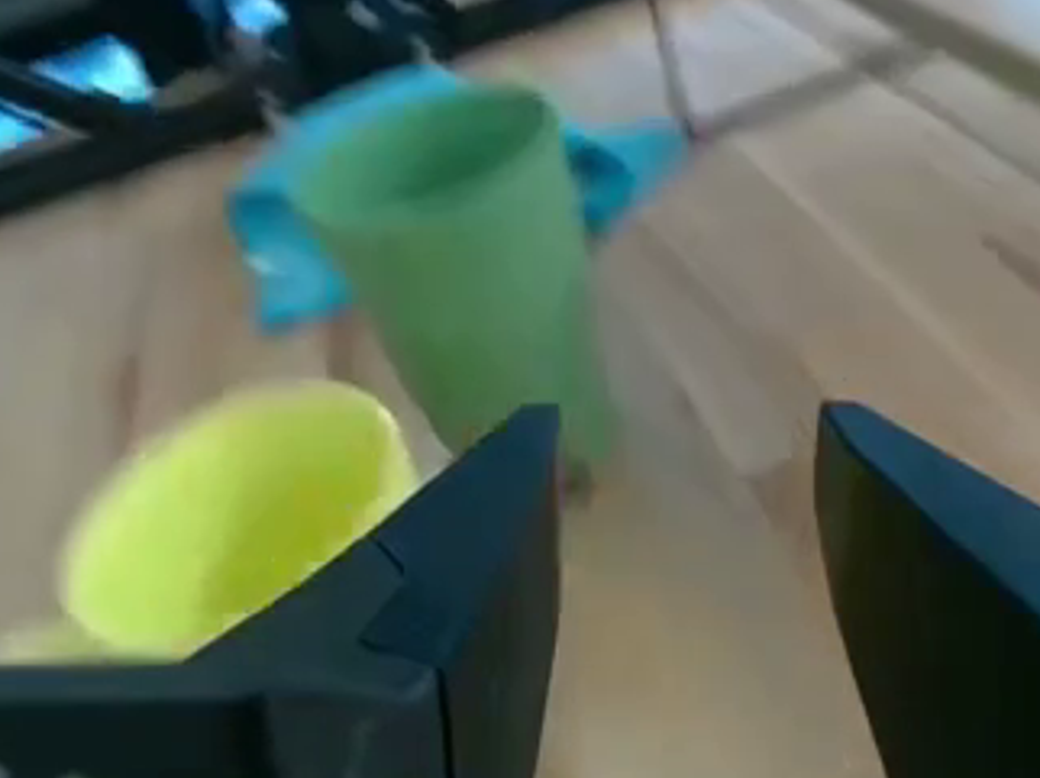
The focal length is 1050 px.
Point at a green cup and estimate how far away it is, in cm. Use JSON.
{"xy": [466, 234], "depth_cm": 29.8}
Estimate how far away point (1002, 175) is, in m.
0.463
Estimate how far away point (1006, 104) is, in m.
0.514
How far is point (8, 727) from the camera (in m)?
0.034
